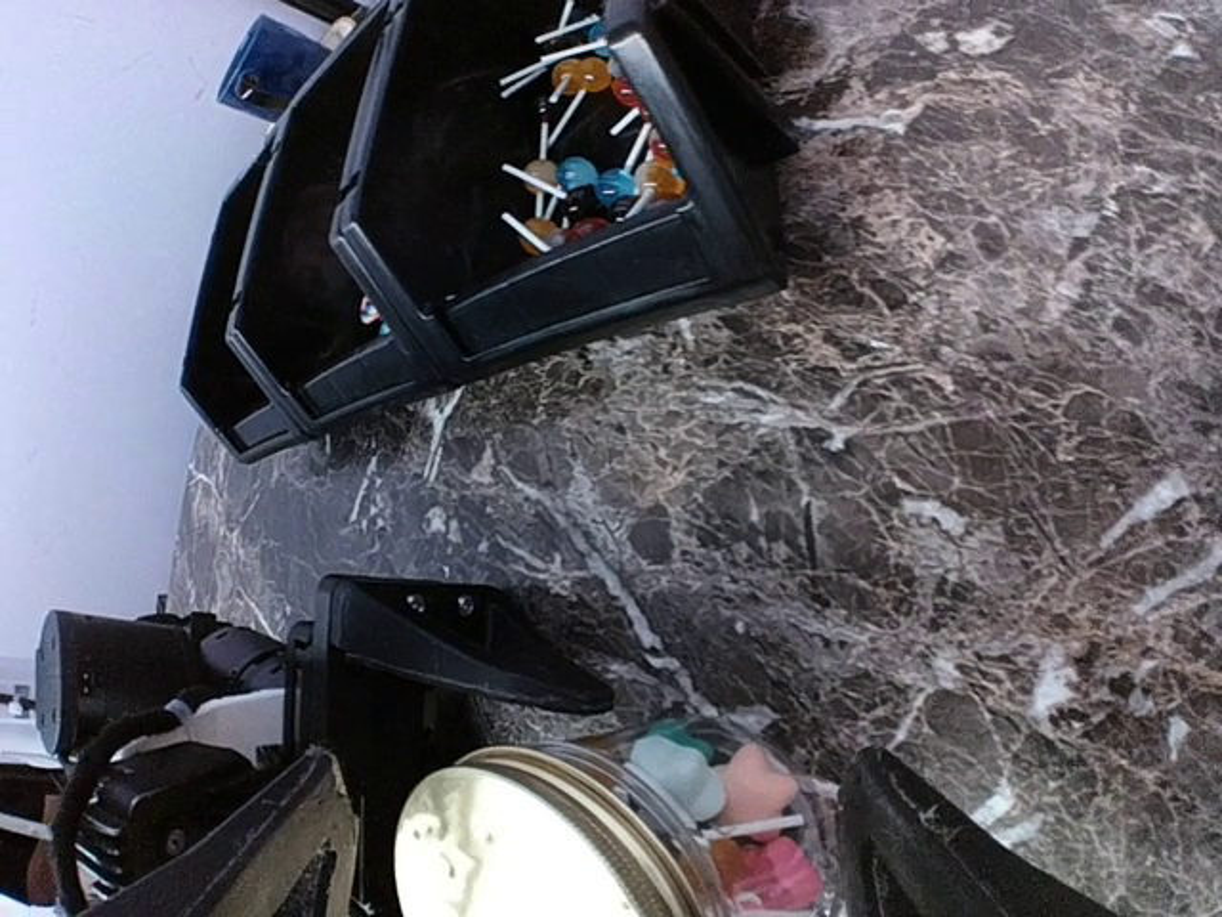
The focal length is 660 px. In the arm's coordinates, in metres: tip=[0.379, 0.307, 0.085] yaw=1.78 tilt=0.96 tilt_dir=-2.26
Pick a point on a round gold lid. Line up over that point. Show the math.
Round gold lid: at (485, 849)
Where the gripper would land: (795, 726)
Error right in the image ≈ -0.030 m
Error up in the image ≈ -0.018 m
Image right, in the arm's axes = (cos(yaw), sin(yaw)) = (cos(1.78), sin(1.78)) = (-0.208, 0.978)
Image up, in the arm's axes = (-sin(yaw), cos(yaw)) = (-0.978, -0.208)
Move = error right × image right + error up × image up = -0.030 × (-0.208, 0.978) + (-0.018) × (-0.978, -0.208) = (0.024, -0.026) m
Target = tip + move = (0.379, 0.307) + (0.024, -0.026) = (0.403, 0.281) m
Distance to move = √(0.024² + (-0.026)²) = 0.035 m
Lined up already (within 0.02 m)? 0.035 ≥ 0.02, so no
